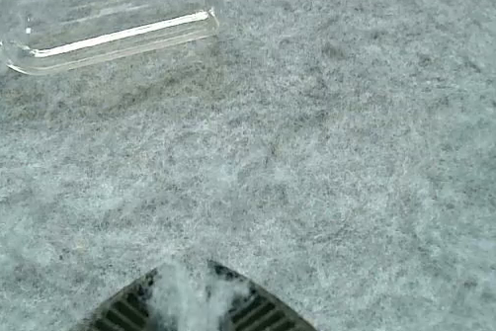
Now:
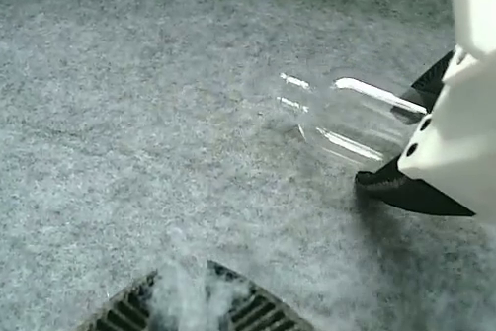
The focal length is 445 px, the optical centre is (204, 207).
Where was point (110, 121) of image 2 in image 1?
out of view
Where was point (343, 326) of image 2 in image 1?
[147, 230]
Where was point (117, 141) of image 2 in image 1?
out of view
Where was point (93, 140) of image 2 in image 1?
out of view
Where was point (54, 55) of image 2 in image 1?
out of view
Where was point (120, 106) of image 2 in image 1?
out of view
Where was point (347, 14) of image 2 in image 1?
out of view
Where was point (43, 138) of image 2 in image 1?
out of view
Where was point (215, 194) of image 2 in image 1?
out of view
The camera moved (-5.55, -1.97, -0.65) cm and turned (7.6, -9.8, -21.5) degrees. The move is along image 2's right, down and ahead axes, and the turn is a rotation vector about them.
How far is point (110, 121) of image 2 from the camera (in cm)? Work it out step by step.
Same point in image 1: out of view, so can't triangulate
Depth ~ 23.9 cm
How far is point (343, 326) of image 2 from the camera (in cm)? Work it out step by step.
Same point in image 1: (147, 230)
Lens distortion: small
With the camera's turn undone = (147, 230) rotated by (-7.6, 9.8, 21.5) degrees = (206, 280)
Shift in x = 206 - 343 = -137 px
Pixels from centre = 206 - 204 = 2 px
Depth = (focal length * move right - pixels from centre * move ahead) / shift = (445 * (-5.55) - 2 * (-0.65)) / (-137) = (-2469.75 - (-1.3)) / (-137) = -2468.45 / (-137) = 18.0 cm
